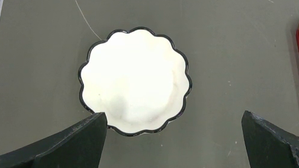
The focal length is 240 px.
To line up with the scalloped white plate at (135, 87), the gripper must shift left.
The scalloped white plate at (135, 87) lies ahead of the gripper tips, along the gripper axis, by 12.7 cm.
